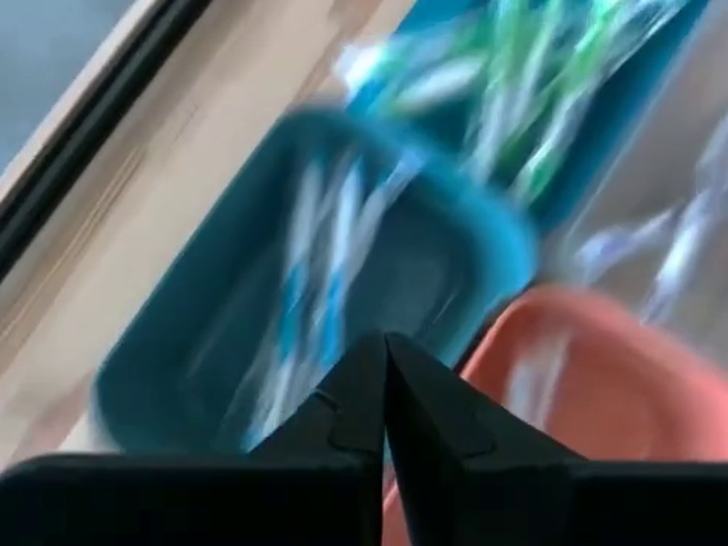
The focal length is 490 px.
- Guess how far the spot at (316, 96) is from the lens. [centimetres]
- 32.0 centimetres
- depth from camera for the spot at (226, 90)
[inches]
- 12.6 inches
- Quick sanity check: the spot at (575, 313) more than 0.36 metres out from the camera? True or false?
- false
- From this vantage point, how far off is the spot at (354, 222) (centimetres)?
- 25.7 centimetres
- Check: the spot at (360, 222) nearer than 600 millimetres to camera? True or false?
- true
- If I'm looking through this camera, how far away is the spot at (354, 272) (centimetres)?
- 26.4 centimetres
